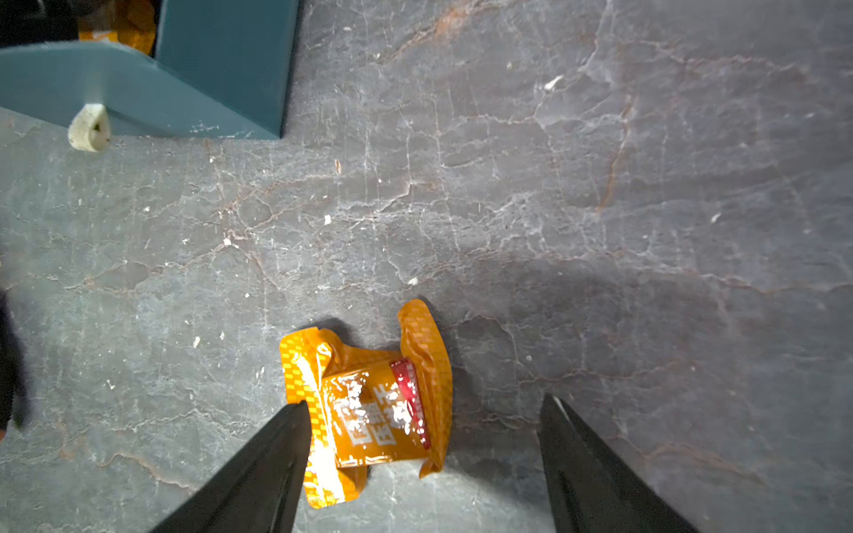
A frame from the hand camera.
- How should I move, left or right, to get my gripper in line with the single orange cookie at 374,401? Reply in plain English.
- Relative to the end effector, the single orange cookie at 374,401 falls on the left.
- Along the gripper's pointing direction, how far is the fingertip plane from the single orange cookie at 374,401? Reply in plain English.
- Depth-wise, along the approach, the single orange cookie at 374,401 lies in front of the fingers by 0.014 m.
